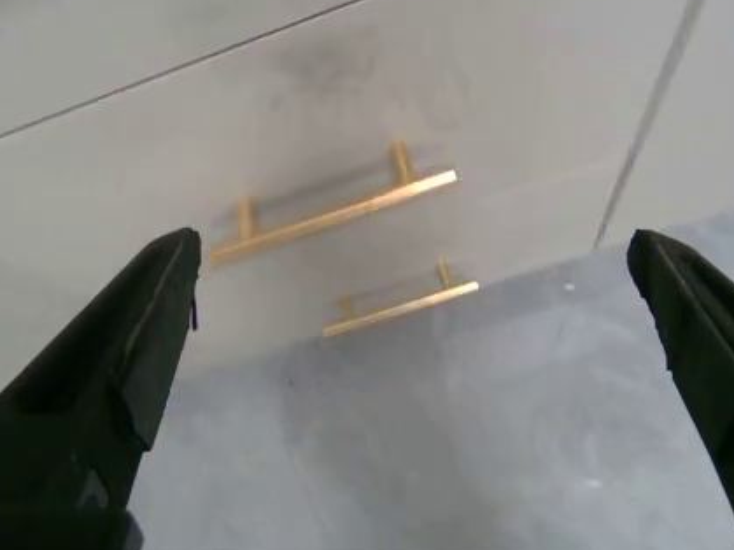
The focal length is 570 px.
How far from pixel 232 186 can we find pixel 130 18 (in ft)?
0.46

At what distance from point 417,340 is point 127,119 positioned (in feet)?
1.81

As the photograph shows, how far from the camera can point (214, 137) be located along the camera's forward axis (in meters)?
0.32

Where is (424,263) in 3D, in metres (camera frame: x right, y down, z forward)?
(0.059, -0.012, 0.585)

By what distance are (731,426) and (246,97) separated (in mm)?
262

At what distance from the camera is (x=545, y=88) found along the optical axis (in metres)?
0.36

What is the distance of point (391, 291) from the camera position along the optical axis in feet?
2.09

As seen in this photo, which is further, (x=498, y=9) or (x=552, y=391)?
(x=552, y=391)

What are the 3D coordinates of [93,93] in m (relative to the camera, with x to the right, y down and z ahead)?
(-0.125, -0.083, 0.261)

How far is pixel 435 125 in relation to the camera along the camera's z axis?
36.4 cm

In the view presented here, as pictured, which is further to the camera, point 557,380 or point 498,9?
point 557,380

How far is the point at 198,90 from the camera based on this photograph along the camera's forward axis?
0.918ft

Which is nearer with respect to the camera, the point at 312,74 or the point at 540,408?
the point at 312,74

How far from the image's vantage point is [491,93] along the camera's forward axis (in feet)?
1.15

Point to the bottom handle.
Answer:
[405,307]

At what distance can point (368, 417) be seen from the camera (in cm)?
76.9

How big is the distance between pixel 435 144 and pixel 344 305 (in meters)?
0.29

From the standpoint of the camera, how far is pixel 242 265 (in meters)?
0.47
